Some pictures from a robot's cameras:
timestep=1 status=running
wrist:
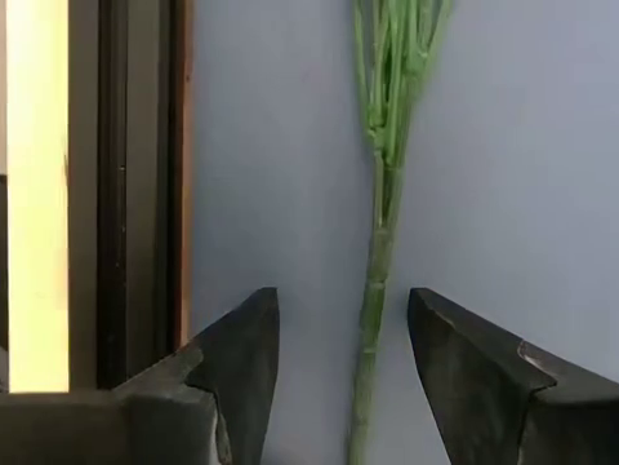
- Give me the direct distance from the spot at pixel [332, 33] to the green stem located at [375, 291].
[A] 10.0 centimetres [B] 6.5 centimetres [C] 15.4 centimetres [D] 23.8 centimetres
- [B] 6.5 centimetres
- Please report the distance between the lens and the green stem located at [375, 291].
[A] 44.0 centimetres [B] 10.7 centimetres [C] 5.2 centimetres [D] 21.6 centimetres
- [B] 10.7 centimetres
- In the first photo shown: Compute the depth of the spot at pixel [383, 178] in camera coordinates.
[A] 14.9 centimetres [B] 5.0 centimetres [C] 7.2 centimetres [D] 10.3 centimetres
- [D] 10.3 centimetres
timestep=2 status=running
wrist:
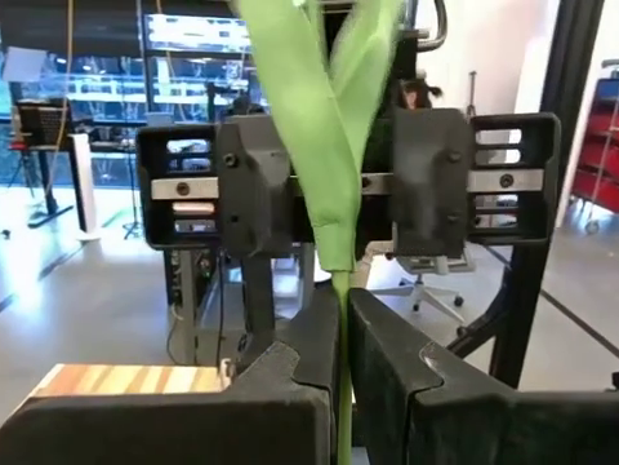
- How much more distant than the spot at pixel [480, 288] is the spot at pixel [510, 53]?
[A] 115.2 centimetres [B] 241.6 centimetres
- [A] 115.2 centimetres
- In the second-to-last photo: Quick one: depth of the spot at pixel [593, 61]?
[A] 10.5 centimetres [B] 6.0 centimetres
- [A] 10.5 centimetres
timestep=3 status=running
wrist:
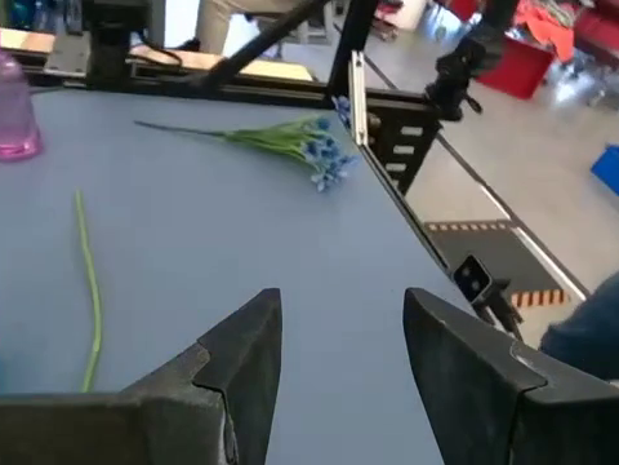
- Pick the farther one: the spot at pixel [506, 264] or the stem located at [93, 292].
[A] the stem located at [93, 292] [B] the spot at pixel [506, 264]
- [B] the spot at pixel [506, 264]
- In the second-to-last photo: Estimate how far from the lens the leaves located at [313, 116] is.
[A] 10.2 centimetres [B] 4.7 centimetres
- [A] 10.2 centimetres
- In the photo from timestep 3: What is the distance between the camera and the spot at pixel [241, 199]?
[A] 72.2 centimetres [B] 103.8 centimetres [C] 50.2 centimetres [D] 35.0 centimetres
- [C] 50.2 centimetres
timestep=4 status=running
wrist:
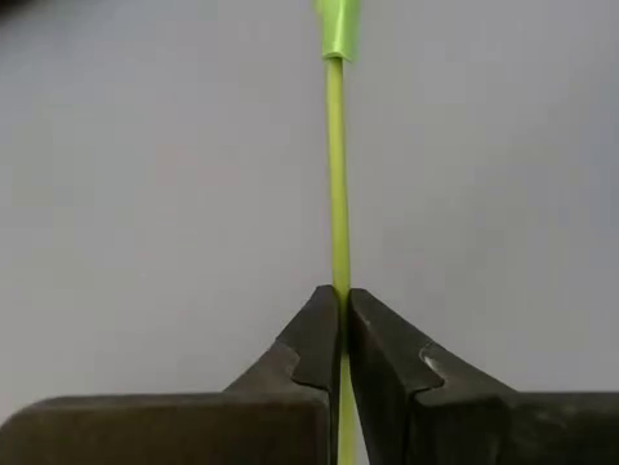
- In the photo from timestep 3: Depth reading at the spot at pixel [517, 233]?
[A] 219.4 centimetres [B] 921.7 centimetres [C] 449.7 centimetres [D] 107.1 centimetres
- [A] 219.4 centimetres
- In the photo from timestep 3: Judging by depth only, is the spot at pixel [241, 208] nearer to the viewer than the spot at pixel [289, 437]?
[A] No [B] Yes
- [A] No
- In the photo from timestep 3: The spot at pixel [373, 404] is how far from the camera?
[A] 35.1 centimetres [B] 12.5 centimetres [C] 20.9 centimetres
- [A] 35.1 centimetres
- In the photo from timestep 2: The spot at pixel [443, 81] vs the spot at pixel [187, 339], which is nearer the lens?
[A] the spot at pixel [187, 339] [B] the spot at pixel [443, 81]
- [A] the spot at pixel [187, 339]
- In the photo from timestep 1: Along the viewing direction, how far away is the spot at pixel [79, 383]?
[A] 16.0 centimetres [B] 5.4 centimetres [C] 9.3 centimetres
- [C] 9.3 centimetres
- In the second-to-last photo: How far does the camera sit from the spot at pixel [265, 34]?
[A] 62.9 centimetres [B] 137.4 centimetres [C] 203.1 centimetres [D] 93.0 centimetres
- [A] 62.9 centimetres
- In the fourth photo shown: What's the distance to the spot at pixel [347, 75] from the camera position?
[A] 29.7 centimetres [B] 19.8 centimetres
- [B] 19.8 centimetres
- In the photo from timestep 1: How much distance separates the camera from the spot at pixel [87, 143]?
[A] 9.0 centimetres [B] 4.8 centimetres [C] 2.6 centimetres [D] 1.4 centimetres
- [A] 9.0 centimetres
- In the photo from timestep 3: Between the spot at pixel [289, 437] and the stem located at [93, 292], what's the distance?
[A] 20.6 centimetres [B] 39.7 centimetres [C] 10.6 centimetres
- [A] 20.6 centimetres
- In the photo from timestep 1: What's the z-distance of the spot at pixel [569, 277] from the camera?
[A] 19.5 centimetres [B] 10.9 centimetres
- [B] 10.9 centimetres
